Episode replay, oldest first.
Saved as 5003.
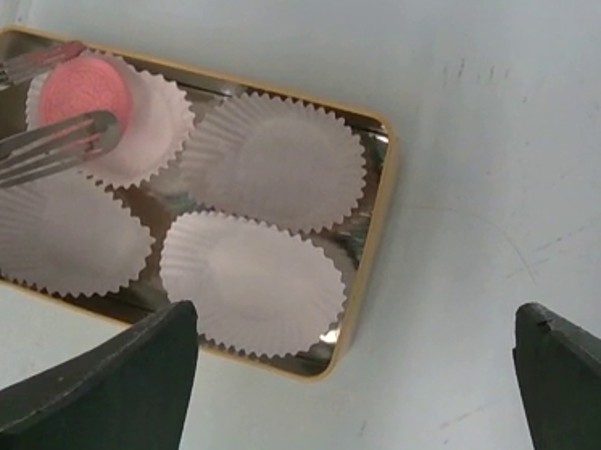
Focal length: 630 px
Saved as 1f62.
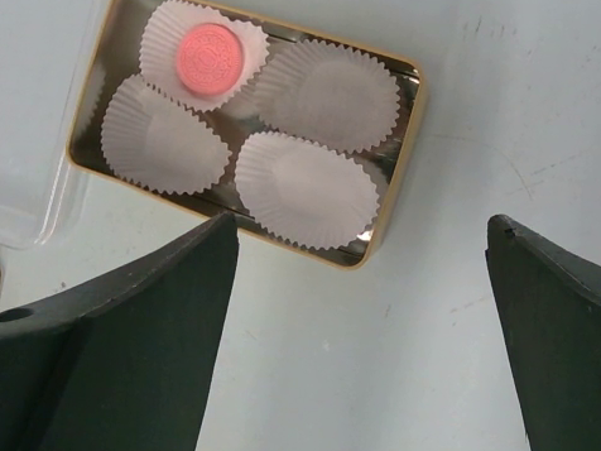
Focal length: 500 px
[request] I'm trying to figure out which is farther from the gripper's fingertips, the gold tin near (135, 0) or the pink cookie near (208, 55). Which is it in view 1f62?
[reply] gold tin
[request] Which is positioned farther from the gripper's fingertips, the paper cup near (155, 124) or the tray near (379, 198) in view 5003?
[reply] paper cup
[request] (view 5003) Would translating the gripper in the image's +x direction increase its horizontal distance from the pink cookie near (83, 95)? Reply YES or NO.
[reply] YES
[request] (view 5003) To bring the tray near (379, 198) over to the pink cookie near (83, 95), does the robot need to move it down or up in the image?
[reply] up
